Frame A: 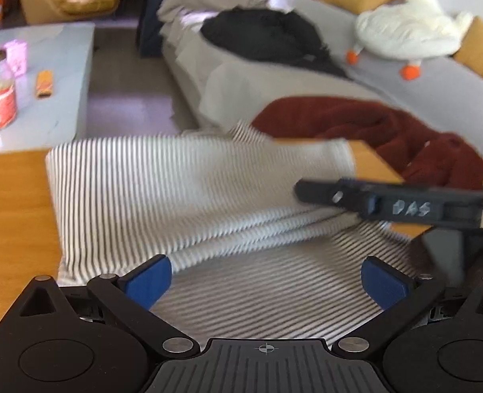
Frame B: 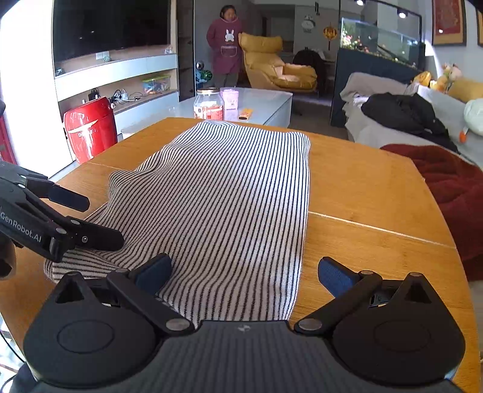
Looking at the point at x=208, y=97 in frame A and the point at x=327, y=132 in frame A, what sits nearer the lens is the point at x=327, y=132 in frame A.
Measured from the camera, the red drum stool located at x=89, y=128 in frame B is 77 cm away.
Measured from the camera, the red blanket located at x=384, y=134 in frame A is 54 cm away.
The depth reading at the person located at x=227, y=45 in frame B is 225 cm.
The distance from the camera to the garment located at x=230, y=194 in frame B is 20 cm.
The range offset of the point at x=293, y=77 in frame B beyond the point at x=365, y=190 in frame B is 182 cm.
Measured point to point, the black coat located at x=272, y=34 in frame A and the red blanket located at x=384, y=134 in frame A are 66 cm apart.
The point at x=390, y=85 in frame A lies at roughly 101 cm from the camera.
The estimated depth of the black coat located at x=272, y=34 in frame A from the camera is 97 cm.
